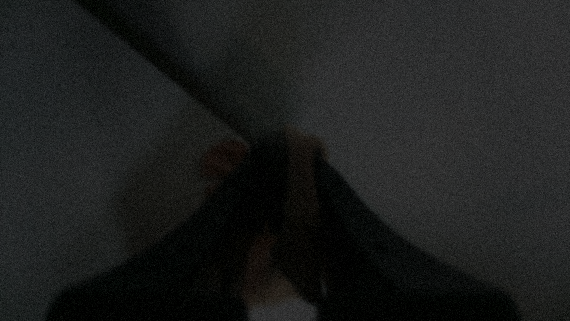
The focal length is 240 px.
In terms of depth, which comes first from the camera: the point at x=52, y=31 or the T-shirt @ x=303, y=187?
the T-shirt @ x=303, y=187
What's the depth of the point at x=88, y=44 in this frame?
495 mm
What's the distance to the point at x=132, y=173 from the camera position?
475 mm
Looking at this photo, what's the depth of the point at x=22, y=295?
363 mm
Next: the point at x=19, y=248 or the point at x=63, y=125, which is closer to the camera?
the point at x=19, y=248
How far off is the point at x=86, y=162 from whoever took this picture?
442 mm
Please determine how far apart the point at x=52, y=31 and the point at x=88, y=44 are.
59 mm
